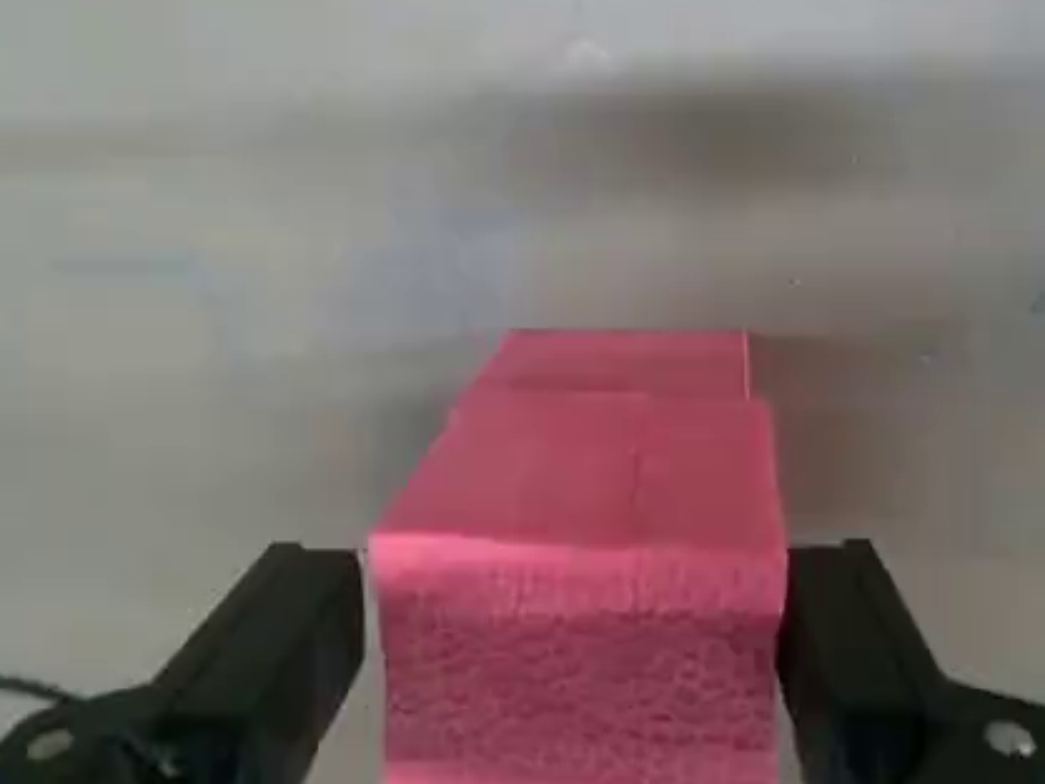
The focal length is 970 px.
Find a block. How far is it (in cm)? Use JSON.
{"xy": [575, 562], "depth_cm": 12.0}
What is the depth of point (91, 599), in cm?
28.3
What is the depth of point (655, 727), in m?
0.12
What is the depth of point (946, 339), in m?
0.25
